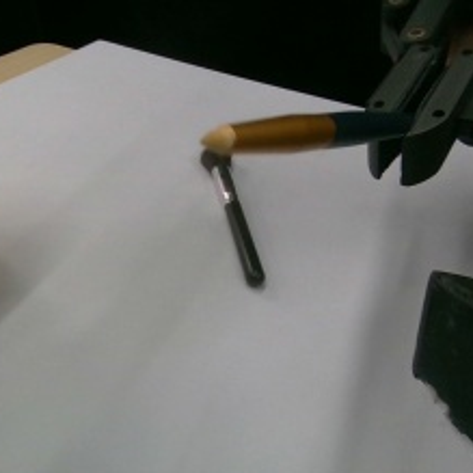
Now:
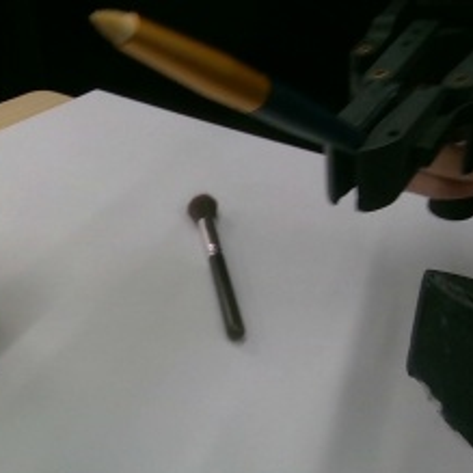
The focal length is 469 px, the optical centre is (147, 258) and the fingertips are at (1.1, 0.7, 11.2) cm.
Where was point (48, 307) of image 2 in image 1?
[60, 259]
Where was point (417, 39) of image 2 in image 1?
out of view
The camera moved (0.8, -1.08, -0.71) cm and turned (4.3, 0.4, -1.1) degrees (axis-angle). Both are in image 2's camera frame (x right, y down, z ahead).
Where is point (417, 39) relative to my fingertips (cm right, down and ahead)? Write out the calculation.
Same point in image 1: out of view, so can't triangulate
Depth ≈ 17.2 cm
Right of the camera = (x − centre x) × depth ÷ focal length = (417 − 147) × 17.2 ÷ 469 = 9.9 cm
Down from the camera = (y − centre y) × depth ÷ focal length = (39 − 258) × 17.2 ÷ 469 = -8.0 cm
Offset = (right, down, depth) − fingertips = (9.9, -8.0, 17.2) − (1.1, 0.7, 11.2) = (8.8, -8.7, 6.0) cm
Between the fingers? no
